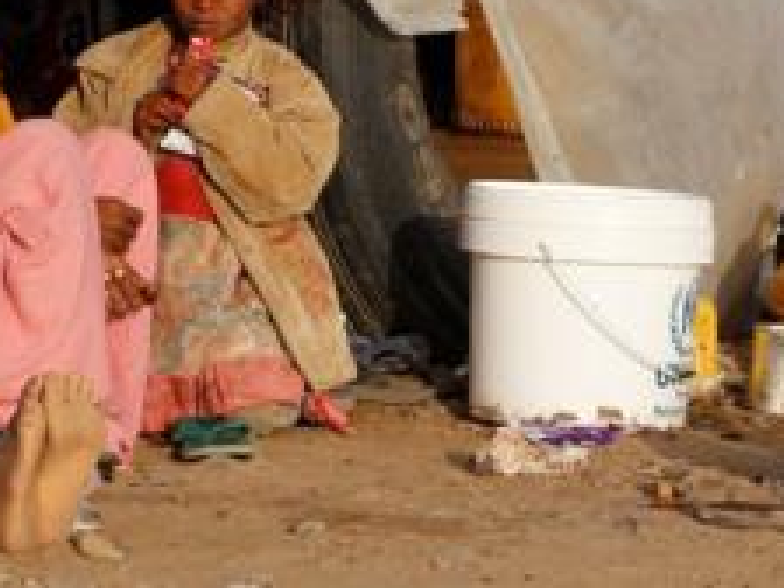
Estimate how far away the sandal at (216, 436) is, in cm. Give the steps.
Endpoints: (167, 440), (254, 436)
Physical size ≈ 17.2 cm
Apparent size = √((254 - 167)² + (440 - 436)²) = 87 px
Focal length ≈ 2920 px
Distance from the camera = focal length · physical size / apparent size = 2920 · 17.2 / 87 = 577.3 cm
